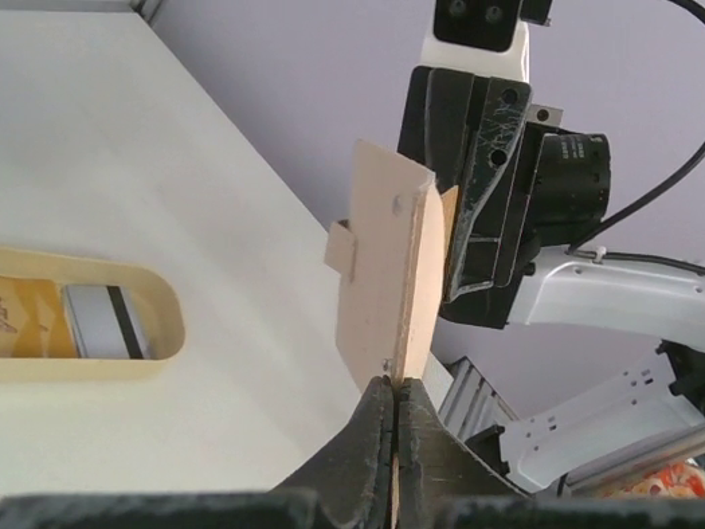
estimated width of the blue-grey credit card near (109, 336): 5.6 centimetres
